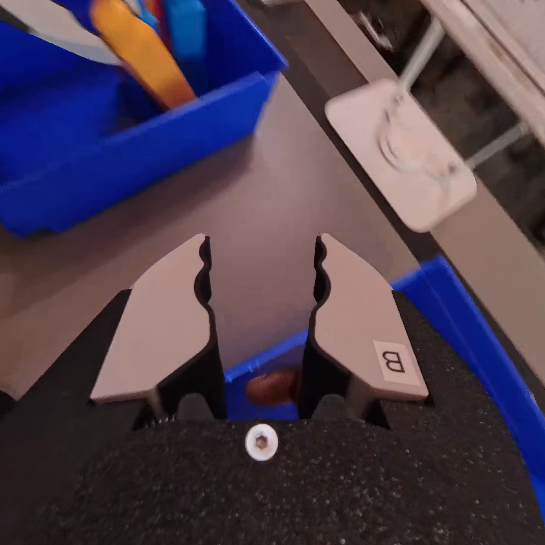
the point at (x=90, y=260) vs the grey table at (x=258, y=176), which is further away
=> The grey table at (x=258, y=176)
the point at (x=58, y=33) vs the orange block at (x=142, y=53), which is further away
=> The orange block at (x=142, y=53)
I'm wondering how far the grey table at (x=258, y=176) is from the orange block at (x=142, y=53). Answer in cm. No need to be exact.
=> 17 cm
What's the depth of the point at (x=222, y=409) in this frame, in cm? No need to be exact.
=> 26 cm
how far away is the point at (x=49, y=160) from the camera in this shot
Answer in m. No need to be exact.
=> 0.28 m
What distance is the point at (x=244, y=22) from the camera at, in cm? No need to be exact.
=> 26 cm
